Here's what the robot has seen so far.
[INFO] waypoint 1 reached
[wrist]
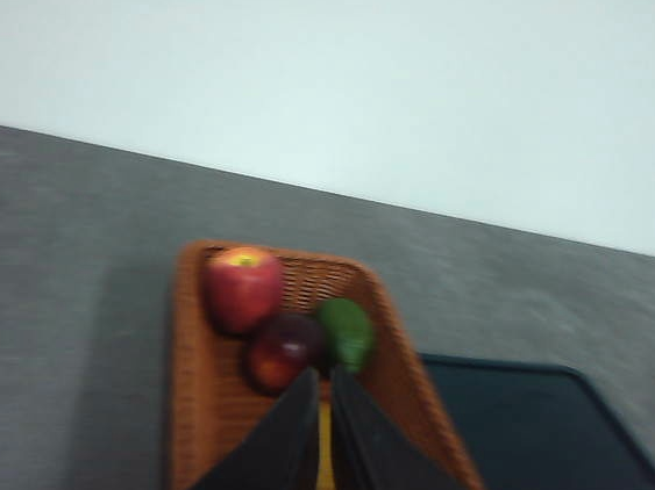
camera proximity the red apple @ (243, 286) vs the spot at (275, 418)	the spot at (275, 418)
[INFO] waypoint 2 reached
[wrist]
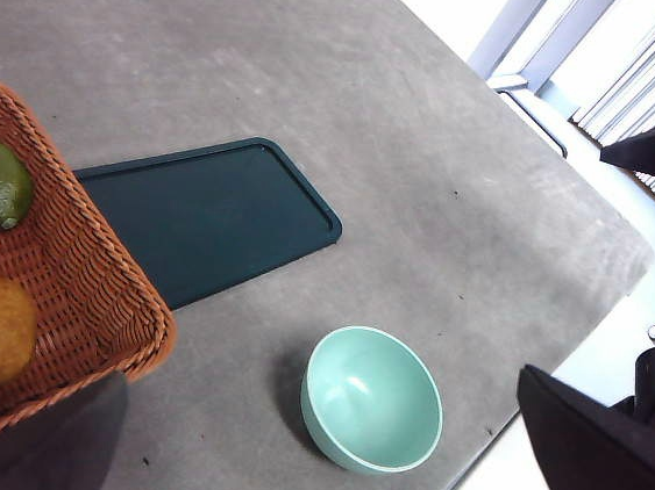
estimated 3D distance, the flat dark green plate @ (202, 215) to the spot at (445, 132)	19.2 in
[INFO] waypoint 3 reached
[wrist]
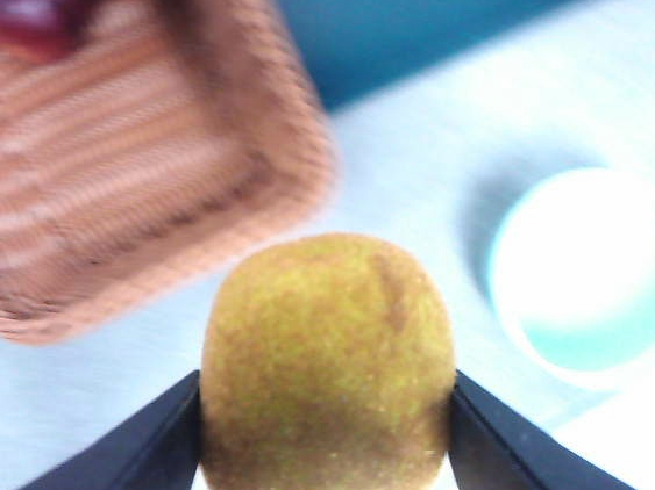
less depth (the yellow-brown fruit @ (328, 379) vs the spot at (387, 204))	the yellow-brown fruit @ (328, 379)
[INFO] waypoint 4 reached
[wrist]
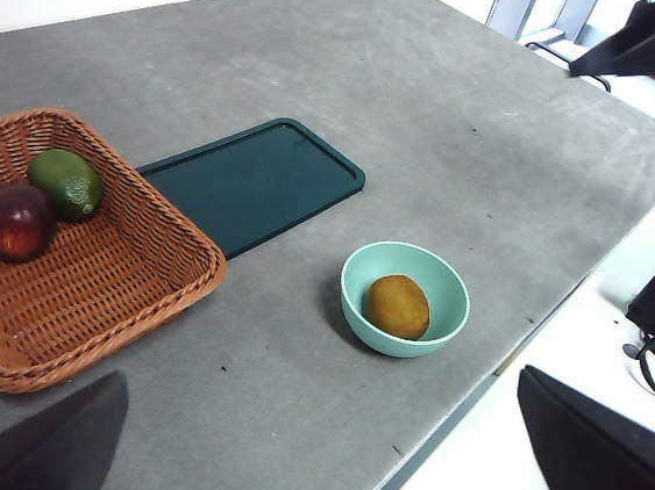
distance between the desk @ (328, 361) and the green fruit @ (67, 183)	11.4 in
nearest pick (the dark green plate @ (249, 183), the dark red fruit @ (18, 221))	the dark red fruit
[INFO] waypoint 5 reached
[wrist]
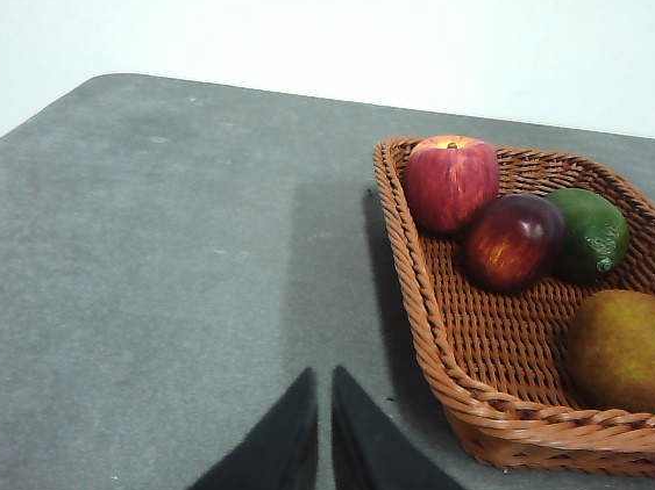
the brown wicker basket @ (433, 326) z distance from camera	9.2 in
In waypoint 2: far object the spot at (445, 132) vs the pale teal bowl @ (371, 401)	the spot at (445, 132)
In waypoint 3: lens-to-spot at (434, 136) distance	13.7 in
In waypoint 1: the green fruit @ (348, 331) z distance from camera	17.3 in
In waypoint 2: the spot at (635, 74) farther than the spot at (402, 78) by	82.4 in
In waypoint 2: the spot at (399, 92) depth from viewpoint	34.6 in
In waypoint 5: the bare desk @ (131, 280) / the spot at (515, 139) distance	20.1 in
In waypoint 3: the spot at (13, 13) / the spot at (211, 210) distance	5.5 in
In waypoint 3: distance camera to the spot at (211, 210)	12.5 in
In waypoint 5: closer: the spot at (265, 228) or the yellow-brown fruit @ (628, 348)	the yellow-brown fruit @ (628, 348)
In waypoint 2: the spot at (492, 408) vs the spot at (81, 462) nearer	the spot at (81, 462)
